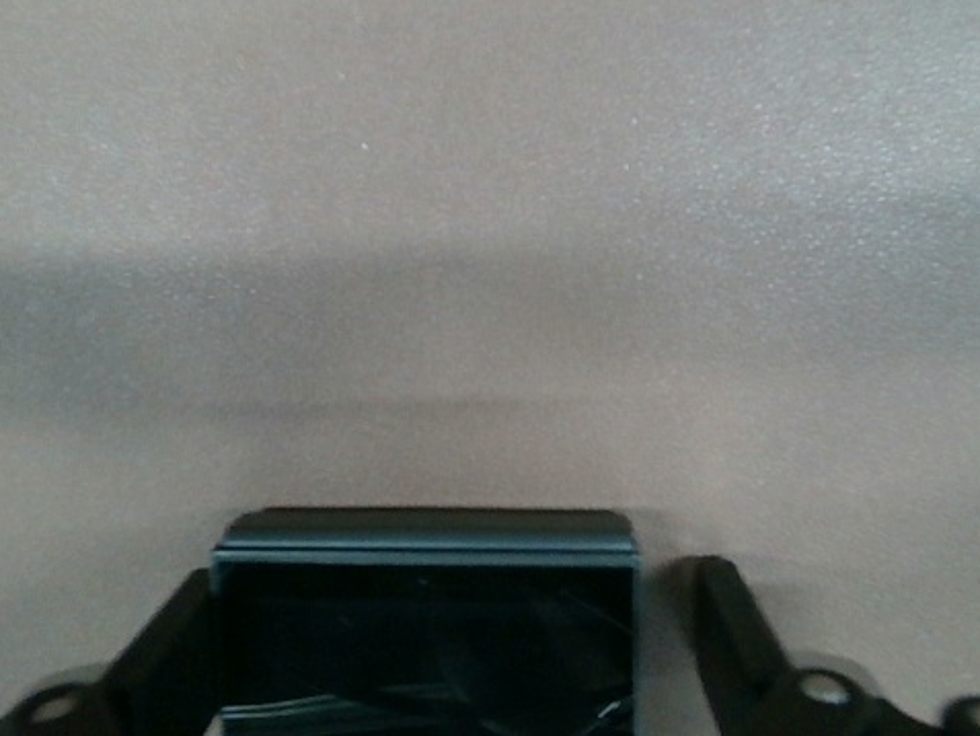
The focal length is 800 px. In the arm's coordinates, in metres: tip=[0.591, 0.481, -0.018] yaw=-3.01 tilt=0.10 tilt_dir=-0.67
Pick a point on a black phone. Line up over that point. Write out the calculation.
Black phone: at (430, 660)
Spot straight below the gripper: (468, 580)
Gap right in the picture ~ -0.002 m
Gap up in the picture ~ 0.001 m
Picture right, in the arm's axes = (cos(yaw), sin(yaw)) = (cos(-3.01), sin(-3.01)) = (-0.991, -0.131)
Picture up, in the arm's axes = (-sin(yaw), cos(yaw)) = (0.131, -0.991)
Move = gap right * picture right + gap up * picture up = -0.002 * (-0.991, -0.131) + 0.001 * (0.131, -0.991) = (0.002, -0.001) m
Target = tip + move = (0.591, 0.481) + (0.002, -0.001) = (0.593, 0.480) m
Length of the move = sqrt(0.002**2 + (-0.001)**2) = 0.002 m
Lined up to begin with (within 0.02 m)? 0.002 < 0.02, so yes
